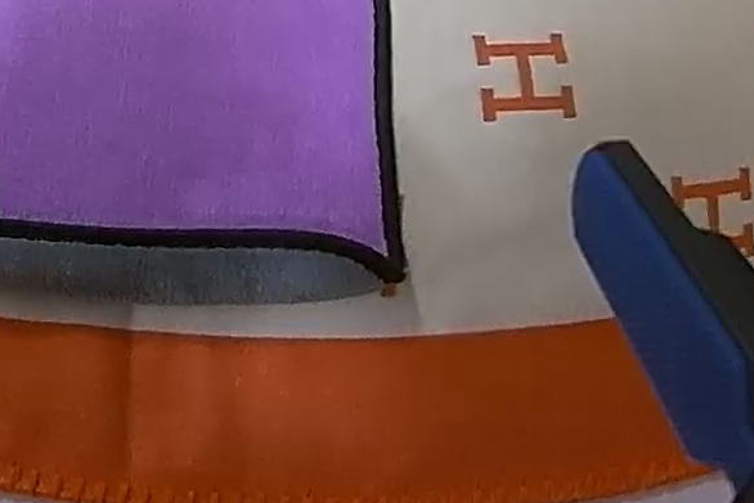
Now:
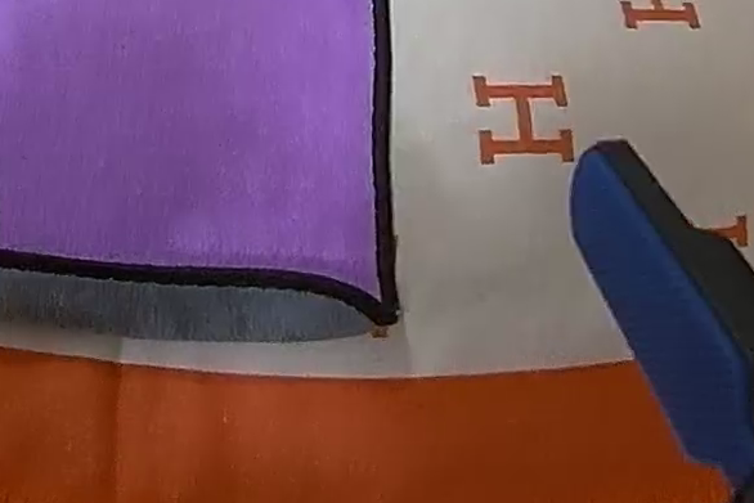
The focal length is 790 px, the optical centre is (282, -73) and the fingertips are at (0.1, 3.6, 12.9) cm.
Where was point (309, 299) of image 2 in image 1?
[317, 258]
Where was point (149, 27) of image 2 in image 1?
out of view
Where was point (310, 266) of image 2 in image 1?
[318, 226]
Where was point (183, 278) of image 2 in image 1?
[191, 241]
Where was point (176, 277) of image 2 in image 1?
[185, 240]
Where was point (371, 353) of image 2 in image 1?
[380, 311]
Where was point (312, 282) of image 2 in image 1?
[320, 241]
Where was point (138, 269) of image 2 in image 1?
[146, 234]
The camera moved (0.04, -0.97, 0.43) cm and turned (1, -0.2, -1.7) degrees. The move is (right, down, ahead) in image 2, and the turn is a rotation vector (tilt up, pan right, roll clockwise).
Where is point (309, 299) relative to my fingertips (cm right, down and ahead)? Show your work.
In image 1: (317, 258)
Lens distortion: too large to triangulate
Depth ≈ 30.1 cm
Right of the camera ≈ 1.1 cm
Down from the camera ≈ 15.4 cm
From the fingertips = (right, down, depth) − fingertips = (1.1, 15.4, 30.1) − (0.1, 3.6, 12.9) = (1.0, 11.8, 17.2) cm
Between the fingers? no
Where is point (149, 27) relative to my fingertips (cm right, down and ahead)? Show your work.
In image 1: out of view, so can't triangulate
Depth ≈ 37.7 cm
Right of the camera = (x − centre x) × depth ÷ focal length = (149 − 282) × 37.7 ÷ 790 = -6.3 cm
Down from the camera = (y − centre y) × depth ÷ focal length = (27 − (-73)) × 37.7 ÷ 790 = 4.8 cm
From the fingertips = (right, down, depth) − fingertips = (-6.3, 4.8, 37.7) − (0.1, 3.6, 12.9) = (-6.4, 1.2, 24.8) cm
Between the fingers? no
